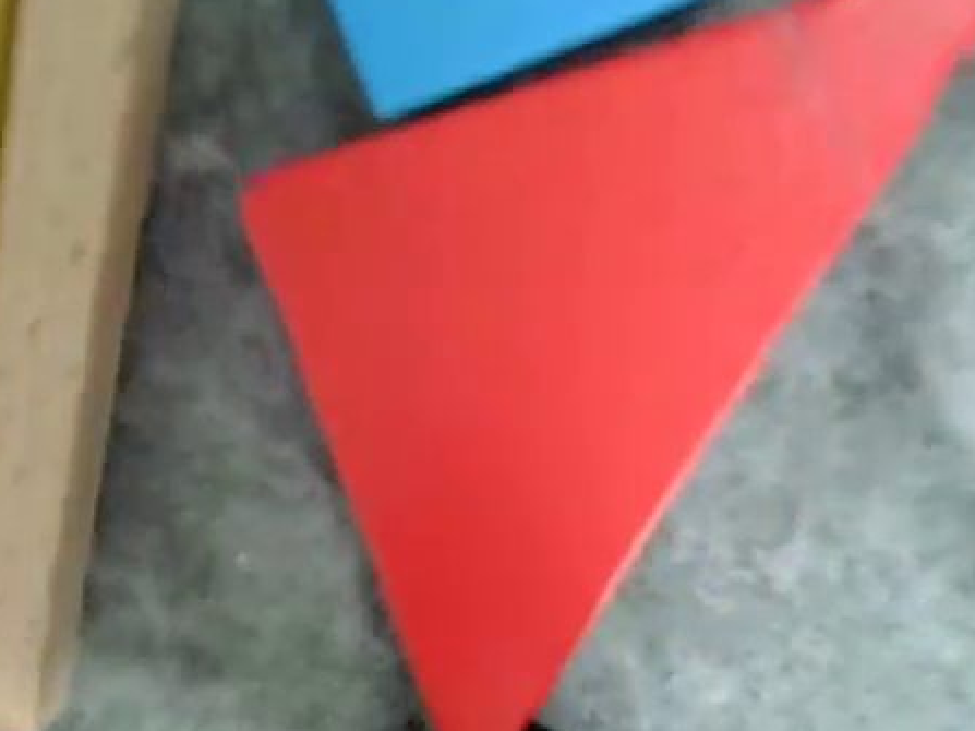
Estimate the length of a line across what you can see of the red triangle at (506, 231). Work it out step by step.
Physical span ≈ 3.8 cm
Edge pixels: (365, 138), (745, 389)
Span in pixels = sqrt((745 - 365)^2 + (389 - 138)^2) = 455 px
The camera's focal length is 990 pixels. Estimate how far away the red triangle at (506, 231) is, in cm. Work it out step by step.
Depth = focal length * physical span / span in pixels = 990 * 3.8 / 455 = 8.3 cm
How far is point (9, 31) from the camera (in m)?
0.079
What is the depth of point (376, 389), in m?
0.089
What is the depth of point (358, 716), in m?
0.119
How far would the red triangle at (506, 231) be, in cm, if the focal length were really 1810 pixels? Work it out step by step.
Depth = focal length * physical span / span in pixels = 1810 * 3.8 / 455 = 15.1 cm
